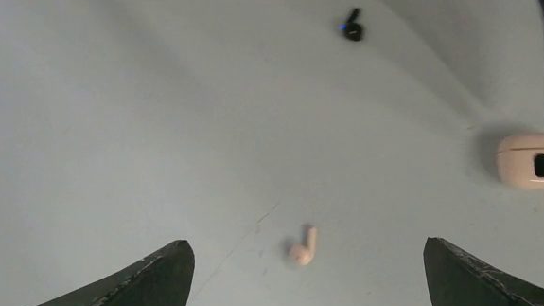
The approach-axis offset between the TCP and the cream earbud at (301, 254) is 9 cm.
